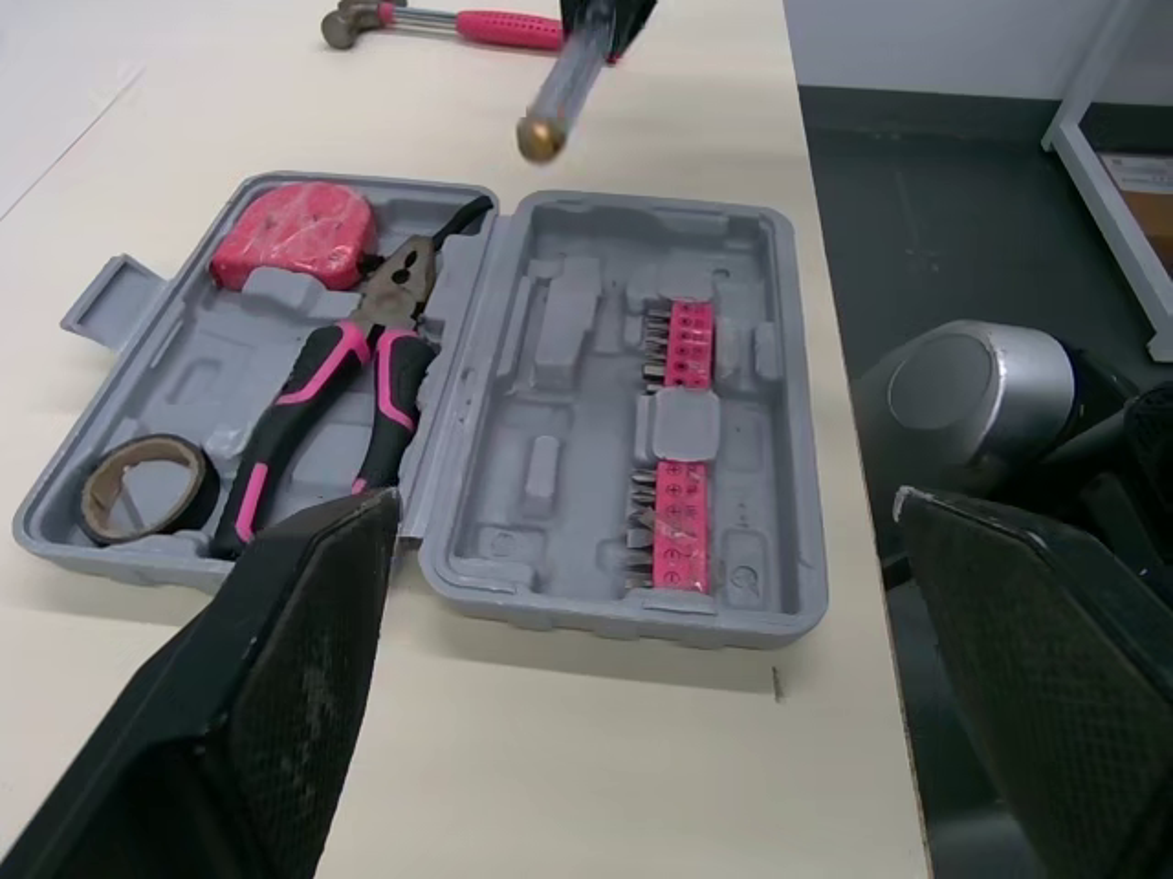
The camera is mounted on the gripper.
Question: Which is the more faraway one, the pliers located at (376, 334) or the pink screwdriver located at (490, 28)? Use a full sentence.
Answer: Measured from the camera, the farther of the pliers located at (376, 334) and the pink screwdriver located at (490, 28) is the pink screwdriver.

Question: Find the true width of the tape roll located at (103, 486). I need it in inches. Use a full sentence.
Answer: The width across the tape roll located at (103, 486) works out to 1.7 inches.

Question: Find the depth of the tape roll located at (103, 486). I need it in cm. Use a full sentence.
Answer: The distance between the lens and the tape roll located at (103, 486) is 23.4 centimetres.

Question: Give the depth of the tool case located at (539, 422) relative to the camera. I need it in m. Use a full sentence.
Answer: From where the picture was taken, the tool case located at (539, 422) is about 0.255 metres away.

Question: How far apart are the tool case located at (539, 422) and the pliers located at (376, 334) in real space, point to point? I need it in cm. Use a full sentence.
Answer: As the crow flies, the tool case located at (539, 422) to the pliers located at (376, 334) is 7.7 centimetres.

